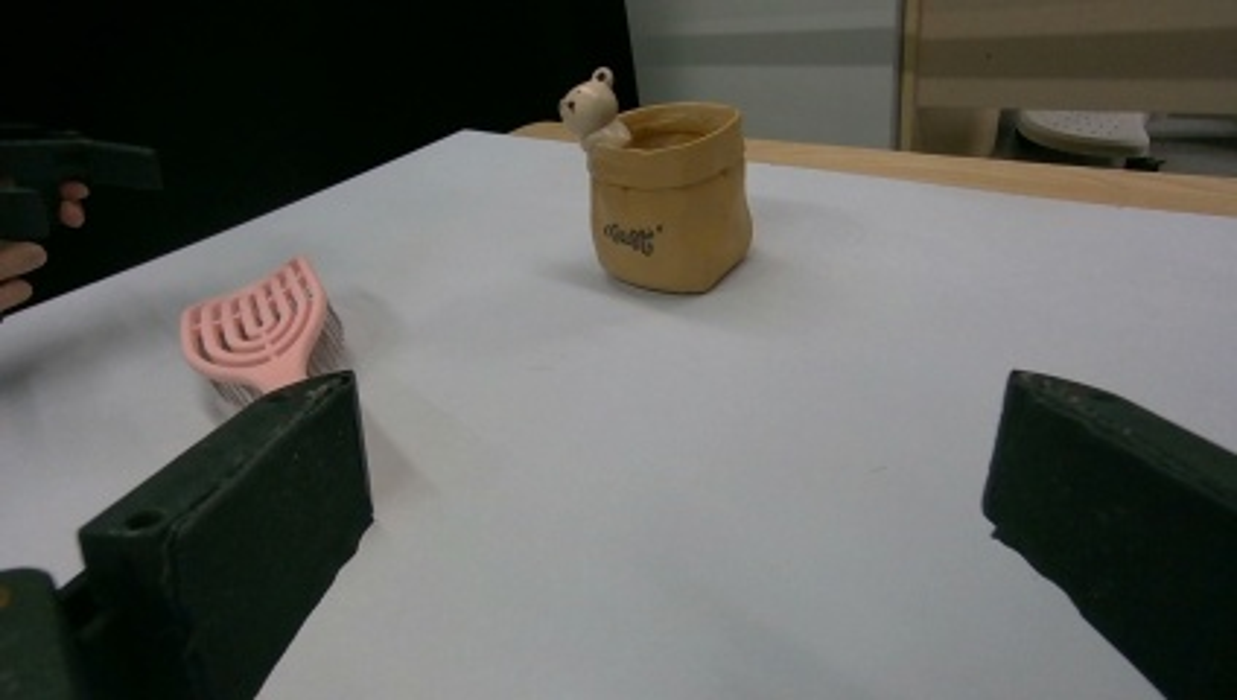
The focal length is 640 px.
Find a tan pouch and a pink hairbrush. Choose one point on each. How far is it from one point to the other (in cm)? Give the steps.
Tan pouch: at (672, 217), depth ≈ 29.7 cm
Pink hairbrush: at (264, 331), depth ≈ 31.4 cm
Difference across the image ≈ 20.9 cm
Depth difference = 31.4 − 29.7 = 1.7 cm
Straight-line distance = √(difference across the image² + depth difference²) = √(20.9² + 1.7²) = 21.0 cm
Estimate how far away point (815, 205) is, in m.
0.378
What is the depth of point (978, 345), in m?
0.246
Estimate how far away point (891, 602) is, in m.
0.168
